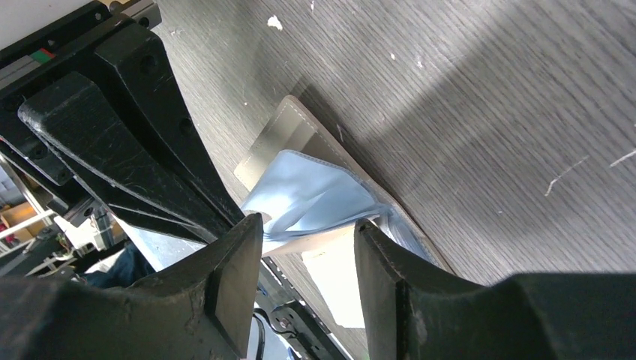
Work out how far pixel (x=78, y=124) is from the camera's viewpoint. Roughly 10.8 cm
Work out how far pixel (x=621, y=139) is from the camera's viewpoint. Roughly 9.8 cm
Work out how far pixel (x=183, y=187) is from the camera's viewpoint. Roughly 14.8 cm
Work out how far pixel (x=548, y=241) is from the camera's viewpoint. Roughly 12.8 cm
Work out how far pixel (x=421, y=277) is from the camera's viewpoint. Roughly 7.7 cm
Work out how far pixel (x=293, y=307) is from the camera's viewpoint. Roughly 31.8 cm
